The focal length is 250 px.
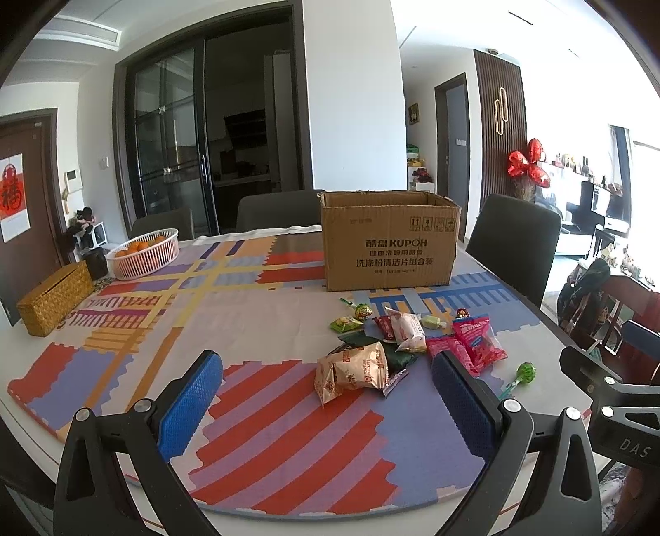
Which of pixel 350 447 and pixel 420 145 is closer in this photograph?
pixel 350 447

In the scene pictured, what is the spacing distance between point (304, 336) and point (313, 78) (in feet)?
5.096

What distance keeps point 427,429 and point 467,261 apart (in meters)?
0.448

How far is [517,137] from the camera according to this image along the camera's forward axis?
6.032ft

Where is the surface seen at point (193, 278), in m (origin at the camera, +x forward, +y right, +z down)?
(0.535, -0.311, -0.006)

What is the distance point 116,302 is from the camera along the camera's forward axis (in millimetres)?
445

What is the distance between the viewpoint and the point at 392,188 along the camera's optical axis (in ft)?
4.994

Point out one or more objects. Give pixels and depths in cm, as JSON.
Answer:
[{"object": "dark green packet", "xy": [399, 358], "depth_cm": 25.8}, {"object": "tan snack packet", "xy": [354, 371], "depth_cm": 22.7}, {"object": "table", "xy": [124, 330], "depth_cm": 35.4}, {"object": "open cardboard box", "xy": [387, 248], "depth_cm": 40.2}]

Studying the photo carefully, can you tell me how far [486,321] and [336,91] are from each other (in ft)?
5.044

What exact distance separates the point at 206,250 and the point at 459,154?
11.689ft

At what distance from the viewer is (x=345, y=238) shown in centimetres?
39.5

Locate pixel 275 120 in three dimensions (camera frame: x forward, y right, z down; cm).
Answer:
(148.5, -35.6, -111.6)

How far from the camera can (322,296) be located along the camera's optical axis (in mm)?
435

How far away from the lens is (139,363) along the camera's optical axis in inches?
11.23

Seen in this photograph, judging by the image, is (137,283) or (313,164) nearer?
(137,283)

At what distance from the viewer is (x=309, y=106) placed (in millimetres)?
1268

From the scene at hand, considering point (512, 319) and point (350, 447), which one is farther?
point (512, 319)

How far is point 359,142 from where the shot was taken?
1.385 meters
